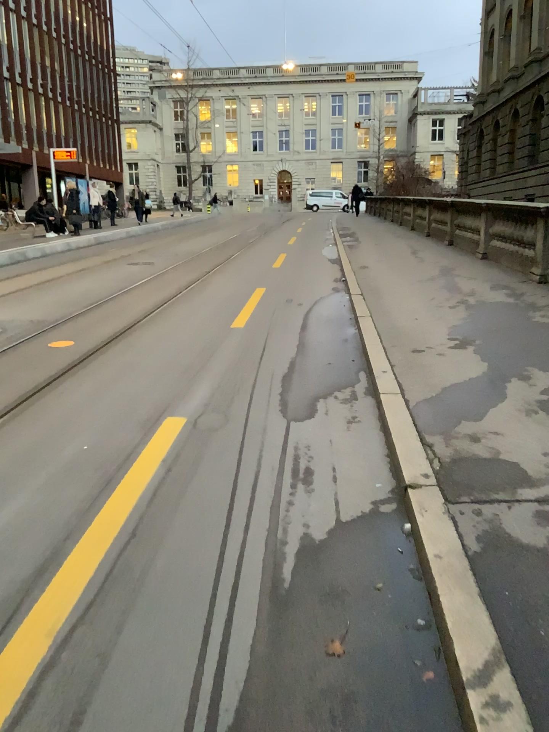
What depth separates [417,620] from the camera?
214 cm

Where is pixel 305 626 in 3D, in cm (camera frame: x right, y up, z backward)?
(12, -95, -215)

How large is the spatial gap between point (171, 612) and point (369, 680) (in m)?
0.76

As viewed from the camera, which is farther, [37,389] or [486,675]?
[37,389]

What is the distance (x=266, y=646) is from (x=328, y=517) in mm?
888

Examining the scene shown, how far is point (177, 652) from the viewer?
204 centimetres

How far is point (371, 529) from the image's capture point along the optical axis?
275 cm

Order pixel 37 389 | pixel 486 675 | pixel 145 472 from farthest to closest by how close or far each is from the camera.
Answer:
pixel 37 389, pixel 145 472, pixel 486 675

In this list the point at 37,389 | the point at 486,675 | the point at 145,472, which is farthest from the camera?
the point at 37,389

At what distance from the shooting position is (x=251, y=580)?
2.42 metres

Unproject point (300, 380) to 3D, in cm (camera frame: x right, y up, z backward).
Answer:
(22, -18, -494)

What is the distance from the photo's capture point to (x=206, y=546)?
2.66 meters

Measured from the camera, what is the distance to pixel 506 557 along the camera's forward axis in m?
2.35

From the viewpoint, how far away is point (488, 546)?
2436 millimetres

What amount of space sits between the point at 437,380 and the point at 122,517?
8.42ft

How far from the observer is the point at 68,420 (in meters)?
4.20

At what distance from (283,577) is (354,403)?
6.94 feet

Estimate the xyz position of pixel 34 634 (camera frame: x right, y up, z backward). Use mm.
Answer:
(-839, -971, -2135)

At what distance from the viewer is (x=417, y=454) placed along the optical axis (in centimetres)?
333

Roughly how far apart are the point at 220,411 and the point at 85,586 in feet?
6.61

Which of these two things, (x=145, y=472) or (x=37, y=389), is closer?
(x=145, y=472)

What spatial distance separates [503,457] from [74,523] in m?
2.20
